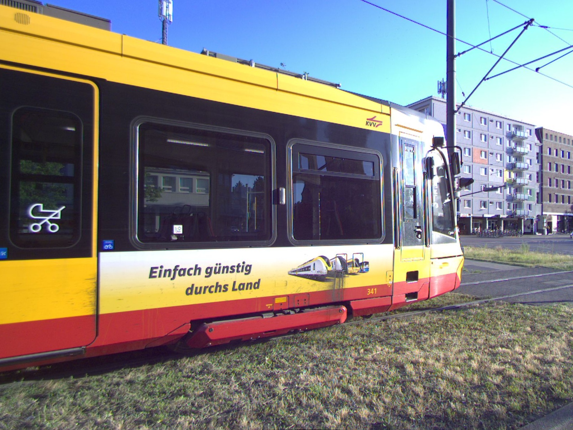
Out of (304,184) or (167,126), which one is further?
(304,184)

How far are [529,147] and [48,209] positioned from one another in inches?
3188

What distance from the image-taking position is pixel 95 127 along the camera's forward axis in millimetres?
3418

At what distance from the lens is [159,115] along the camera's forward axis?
3660mm

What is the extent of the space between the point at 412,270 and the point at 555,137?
287ft

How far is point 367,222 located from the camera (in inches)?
196

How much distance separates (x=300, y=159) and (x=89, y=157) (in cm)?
421

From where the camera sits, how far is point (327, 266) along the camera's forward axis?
178 inches

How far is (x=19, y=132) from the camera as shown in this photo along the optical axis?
492 cm

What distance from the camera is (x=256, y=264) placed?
4.03 meters

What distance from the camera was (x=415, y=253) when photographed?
5338 millimetres

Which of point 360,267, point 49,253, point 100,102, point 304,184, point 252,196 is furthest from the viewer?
point 304,184

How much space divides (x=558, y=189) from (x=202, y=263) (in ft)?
292

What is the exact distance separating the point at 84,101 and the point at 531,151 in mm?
81324

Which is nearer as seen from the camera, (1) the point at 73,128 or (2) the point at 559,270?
(1) the point at 73,128

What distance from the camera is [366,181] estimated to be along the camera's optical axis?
4.87 metres

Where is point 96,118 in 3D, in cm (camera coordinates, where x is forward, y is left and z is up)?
(341, 175, 86)

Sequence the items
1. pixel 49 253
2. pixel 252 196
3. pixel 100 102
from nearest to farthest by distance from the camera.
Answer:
pixel 49 253 < pixel 100 102 < pixel 252 196

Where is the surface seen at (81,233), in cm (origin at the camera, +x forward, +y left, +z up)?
(332, 184, -16)

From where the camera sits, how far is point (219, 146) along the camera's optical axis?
5.98 metres

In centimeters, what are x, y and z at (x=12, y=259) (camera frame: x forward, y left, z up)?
(308, 225, -35)

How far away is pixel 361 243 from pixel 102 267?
120 inches

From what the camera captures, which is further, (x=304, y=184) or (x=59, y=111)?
(x=304, y=184)
